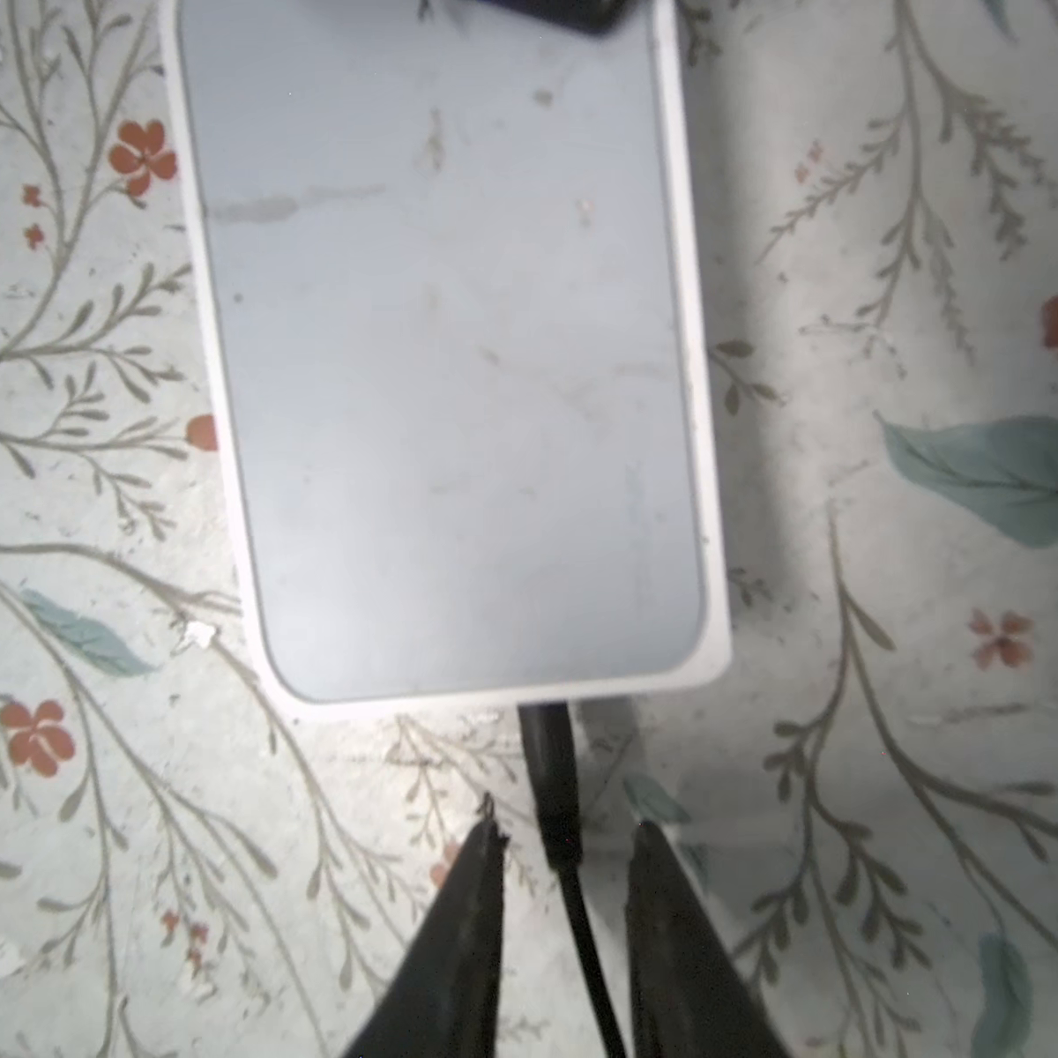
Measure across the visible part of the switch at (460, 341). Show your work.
Real size: about 7.1 cm
Edge pixels: (207, 364), (702, 320)
Size in pixels = sqrt((702 - 207)^2 + (364 - 320)^2) = 497 px
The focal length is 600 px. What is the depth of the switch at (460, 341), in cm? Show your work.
Depth = focal length * real size / size in pixels = 600 * 7.1 / 497 = 8.6 cm
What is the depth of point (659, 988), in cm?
7.8
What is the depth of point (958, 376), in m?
0.097
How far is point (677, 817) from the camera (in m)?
0.107
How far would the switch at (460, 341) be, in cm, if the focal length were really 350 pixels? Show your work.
Depth = focal length * real size / size in pixels = 350 * 7.1 / 497 = 5.0 cm
